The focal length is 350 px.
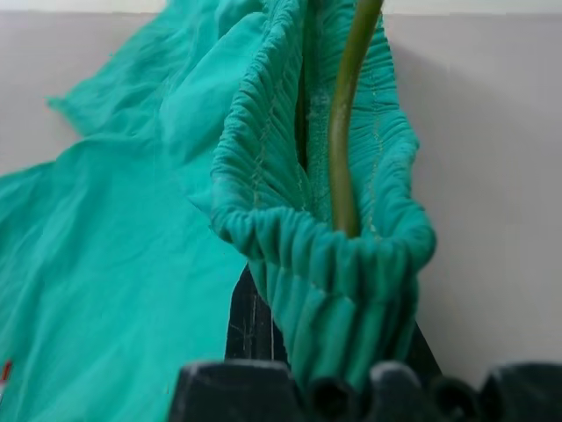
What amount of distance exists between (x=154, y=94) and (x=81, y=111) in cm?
7.3

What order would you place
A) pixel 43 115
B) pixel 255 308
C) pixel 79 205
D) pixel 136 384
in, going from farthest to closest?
pixel 43 115 → pixel 79 205 → pixel 136 384 → pixel 255 308

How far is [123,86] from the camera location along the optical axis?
0.33 metres

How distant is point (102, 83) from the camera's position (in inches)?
13.54

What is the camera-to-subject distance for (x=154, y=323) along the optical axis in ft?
0.68

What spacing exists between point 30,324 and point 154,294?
0.267ft

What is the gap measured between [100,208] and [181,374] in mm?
238

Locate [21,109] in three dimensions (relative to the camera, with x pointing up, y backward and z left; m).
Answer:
(0.105, -0.354, 0.266)

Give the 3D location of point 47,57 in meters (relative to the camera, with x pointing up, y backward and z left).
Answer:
(0.186, -0.414, 0.279)

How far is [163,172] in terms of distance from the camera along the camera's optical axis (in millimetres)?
265

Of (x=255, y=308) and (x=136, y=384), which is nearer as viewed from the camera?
(x=255, y=308)

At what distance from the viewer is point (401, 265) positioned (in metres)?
0.08

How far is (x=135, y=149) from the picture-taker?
28.3cm

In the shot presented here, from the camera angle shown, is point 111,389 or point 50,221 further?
point 50,221

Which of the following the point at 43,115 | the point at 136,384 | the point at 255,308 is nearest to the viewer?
the point at 255,308

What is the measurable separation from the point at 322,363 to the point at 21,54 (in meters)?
0.54

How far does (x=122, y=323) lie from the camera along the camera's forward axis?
0.21m

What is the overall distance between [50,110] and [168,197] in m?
0.20

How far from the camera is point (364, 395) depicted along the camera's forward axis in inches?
2.37

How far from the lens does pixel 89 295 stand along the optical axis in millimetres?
224

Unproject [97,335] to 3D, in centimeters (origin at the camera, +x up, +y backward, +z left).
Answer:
(-7.6, -20.9, 11.0)

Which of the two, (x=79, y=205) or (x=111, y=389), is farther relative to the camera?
(x=79, y=205)

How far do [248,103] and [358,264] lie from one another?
0.162 ft
